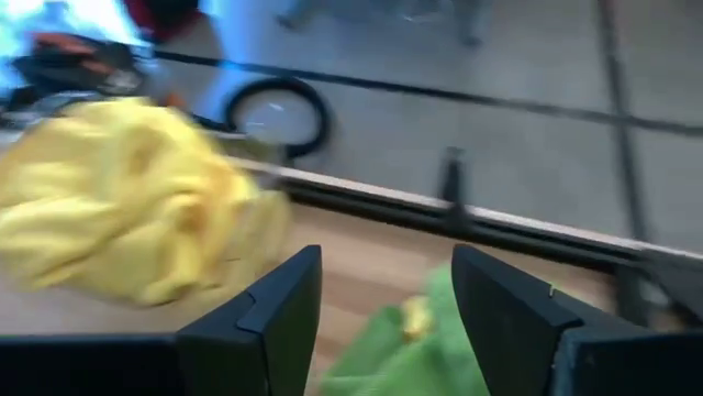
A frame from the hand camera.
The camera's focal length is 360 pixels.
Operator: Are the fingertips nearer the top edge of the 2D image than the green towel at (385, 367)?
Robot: yes
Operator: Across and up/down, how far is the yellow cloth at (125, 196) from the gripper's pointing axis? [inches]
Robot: left 7.6 / down 1.5
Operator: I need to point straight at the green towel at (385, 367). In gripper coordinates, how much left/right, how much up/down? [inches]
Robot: right 0.3 / down 5.4
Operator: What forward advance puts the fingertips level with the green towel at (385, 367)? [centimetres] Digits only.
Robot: 9.0
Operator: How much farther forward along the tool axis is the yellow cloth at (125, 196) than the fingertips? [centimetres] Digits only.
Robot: 16.3
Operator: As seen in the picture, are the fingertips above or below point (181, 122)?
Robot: below
